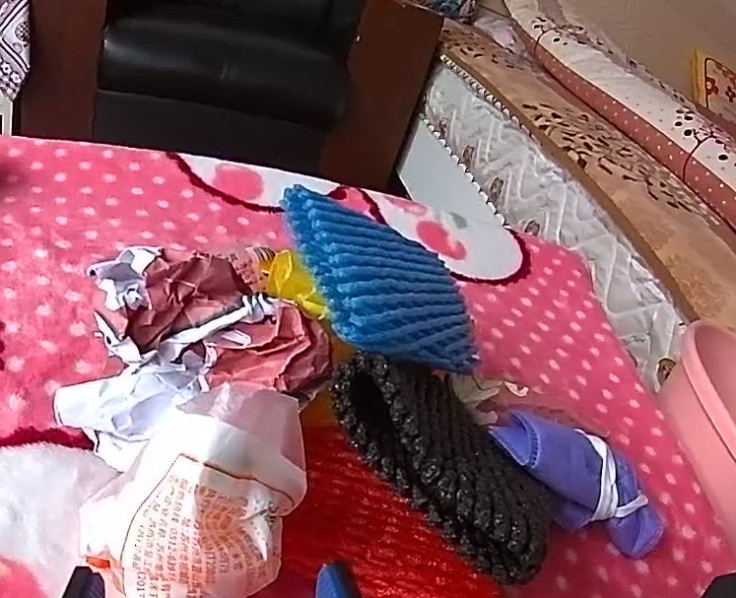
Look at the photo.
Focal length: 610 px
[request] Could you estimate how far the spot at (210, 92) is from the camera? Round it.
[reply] 1.27m
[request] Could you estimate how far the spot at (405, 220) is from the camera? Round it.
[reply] 0.39m
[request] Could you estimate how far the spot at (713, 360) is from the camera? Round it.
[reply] 0.44m
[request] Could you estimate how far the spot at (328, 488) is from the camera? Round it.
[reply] 0.19m
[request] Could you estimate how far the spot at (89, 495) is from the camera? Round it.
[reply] 0.17m
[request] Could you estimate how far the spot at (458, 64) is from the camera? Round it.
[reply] 1.28m
